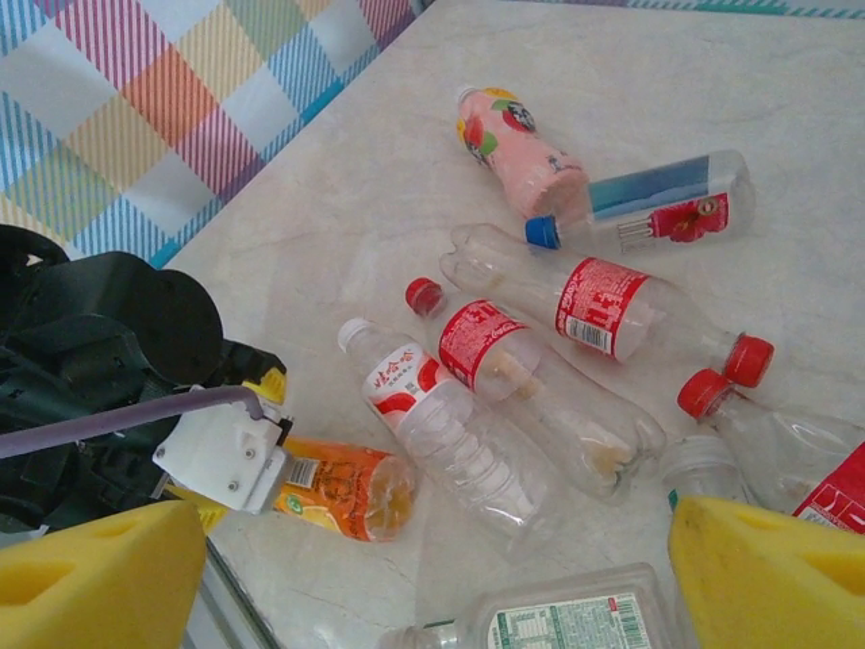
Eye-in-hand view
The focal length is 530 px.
How far ahead, along the approach direction, is the red cap at (749, 358) from the gripper fingers? Answer in a sentence.
Projected onto the approach axis, the distance from the fingertips to the red cap at (749, 358) comes to 202 mm.
How far left or right should I steer the arm to line up with the red cap at (749, 358)? Answer in a sentence.
To line the gripper up with the red cap at (749, 358), it needs to move 187 mm right.
How far do I need to slide sideways to line up with the pink-labelled bottle at (545, 181)? Answer in a sentence.
Compared with the fingertips, the pink-labelled bottle at (545, 181) sits off to the side by 93 mm right.
Distance from the jaw tips to the pink-labelled bottle at (545, 181) along the approach axis? Answer in a sentence.
Along the gripper's pointing direction, the pink-labelled bottle at (545, 181) lies ahead of the fingertips by 369 mm.
